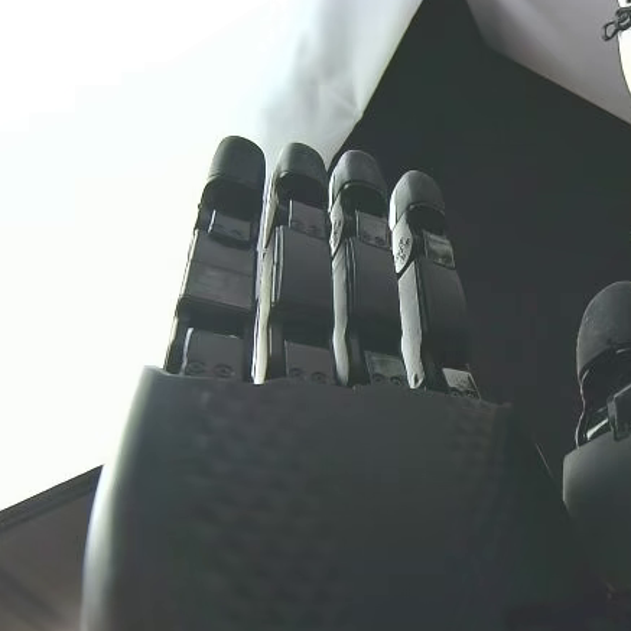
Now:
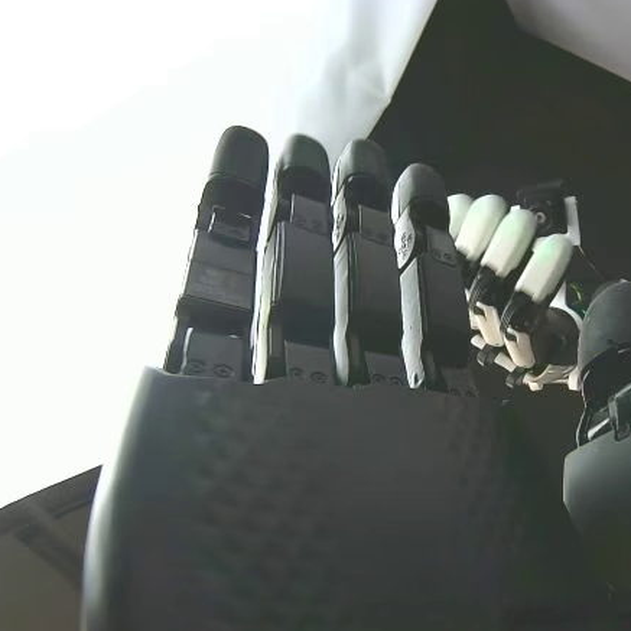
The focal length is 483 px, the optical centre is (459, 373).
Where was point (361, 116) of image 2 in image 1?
[333, 129]
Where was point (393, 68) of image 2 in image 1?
[365, 84]
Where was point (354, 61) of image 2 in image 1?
[325, 75]
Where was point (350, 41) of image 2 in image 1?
[321, 55]
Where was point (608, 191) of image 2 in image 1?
[571, 208]
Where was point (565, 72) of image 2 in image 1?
[530, 92]
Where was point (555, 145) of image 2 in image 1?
[520, 162]
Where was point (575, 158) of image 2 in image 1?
[540, 175]
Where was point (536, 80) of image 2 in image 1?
[502, 98]
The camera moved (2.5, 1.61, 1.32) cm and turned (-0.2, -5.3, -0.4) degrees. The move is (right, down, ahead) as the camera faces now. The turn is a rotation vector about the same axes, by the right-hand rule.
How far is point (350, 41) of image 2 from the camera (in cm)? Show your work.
Same point in image 1: (321, 55)
Lens distortion: too large to triangulate
Depth ≈ 65.6 cm
